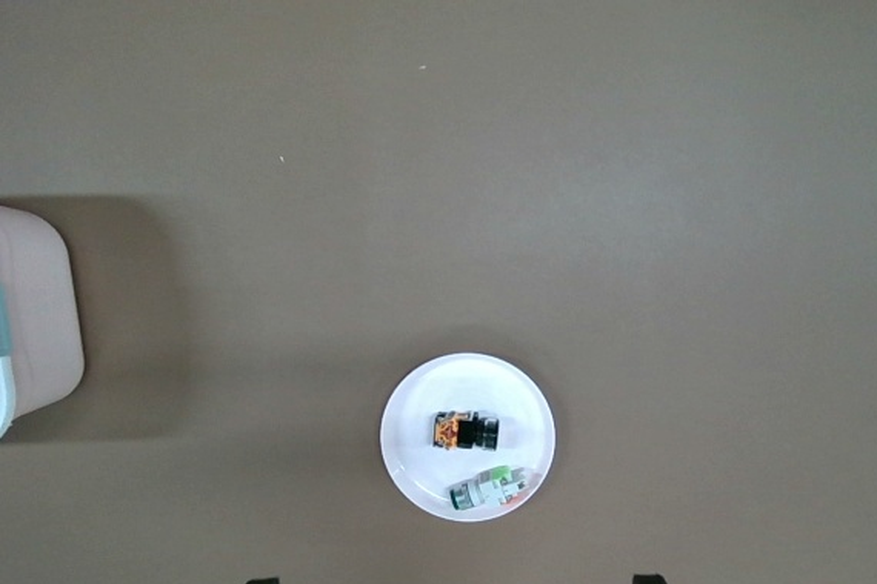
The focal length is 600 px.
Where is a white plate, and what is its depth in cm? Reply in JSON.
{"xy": [463, 383], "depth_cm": 63.1}
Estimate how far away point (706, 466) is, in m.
0.650
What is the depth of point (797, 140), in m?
0.591
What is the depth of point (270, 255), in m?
0.614
